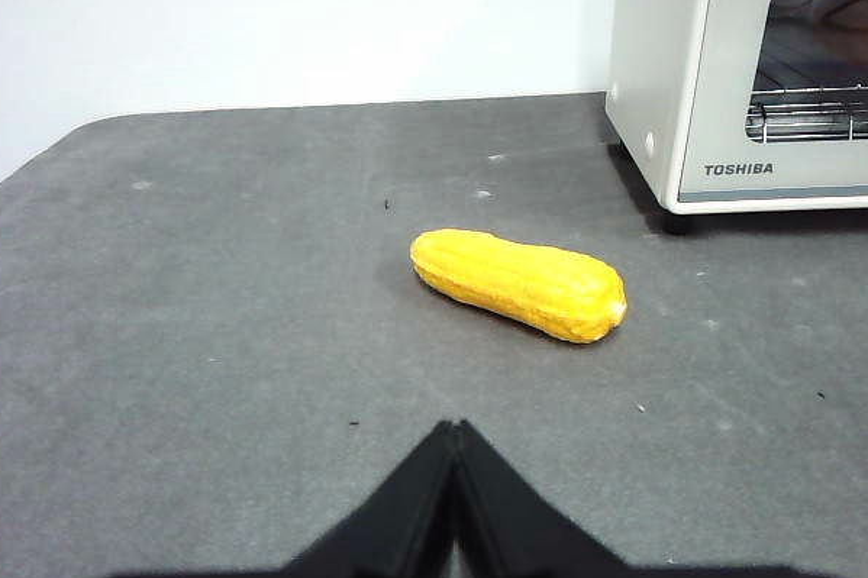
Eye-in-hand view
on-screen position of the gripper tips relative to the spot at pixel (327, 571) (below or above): above
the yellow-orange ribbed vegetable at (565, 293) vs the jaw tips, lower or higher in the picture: higher
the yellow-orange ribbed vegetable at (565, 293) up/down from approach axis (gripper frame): down by 3.6 centimetres
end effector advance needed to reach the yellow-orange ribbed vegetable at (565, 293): 20.4 centimetres
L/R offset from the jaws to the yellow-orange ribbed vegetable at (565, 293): right by 5.5 centimetres
